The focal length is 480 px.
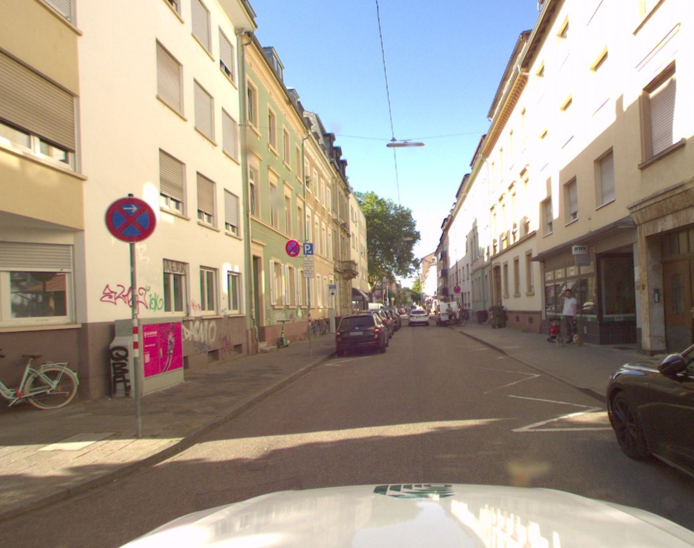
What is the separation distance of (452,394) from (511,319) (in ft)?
64.8

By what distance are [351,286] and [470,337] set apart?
23570mm

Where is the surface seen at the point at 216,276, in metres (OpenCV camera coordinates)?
(-3.90, 0.12, 15.43)

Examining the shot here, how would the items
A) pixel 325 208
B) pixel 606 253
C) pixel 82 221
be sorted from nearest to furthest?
1. pixel 82 221
2. pixel 606 253
3. pixel 325 208

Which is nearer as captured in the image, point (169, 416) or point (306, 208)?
point (169, 416)

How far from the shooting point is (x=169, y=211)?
1283 centimetres

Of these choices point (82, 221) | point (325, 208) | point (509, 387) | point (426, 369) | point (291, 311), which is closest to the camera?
point (509, 387)

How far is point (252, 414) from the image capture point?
7.95 m

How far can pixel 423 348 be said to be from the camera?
1775 cm

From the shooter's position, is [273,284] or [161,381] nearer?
[161,381]

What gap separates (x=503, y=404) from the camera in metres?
7.14

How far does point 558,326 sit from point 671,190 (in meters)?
7.46

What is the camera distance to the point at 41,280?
10985mm

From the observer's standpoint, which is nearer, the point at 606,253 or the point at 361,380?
the point at 361,380

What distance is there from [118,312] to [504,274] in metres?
23.0

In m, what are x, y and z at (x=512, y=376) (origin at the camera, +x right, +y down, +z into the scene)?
(3.62, 2.19, 9.91)

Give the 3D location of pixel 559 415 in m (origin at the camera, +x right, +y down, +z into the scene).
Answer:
(2.96, 1.94, 6.24)

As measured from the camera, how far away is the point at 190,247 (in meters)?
13.6

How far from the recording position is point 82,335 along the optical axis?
9305 millimetres

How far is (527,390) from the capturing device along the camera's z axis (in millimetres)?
8195

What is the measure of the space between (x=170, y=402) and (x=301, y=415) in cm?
284

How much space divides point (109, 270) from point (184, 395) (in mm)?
2832

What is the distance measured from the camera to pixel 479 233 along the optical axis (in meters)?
36.9
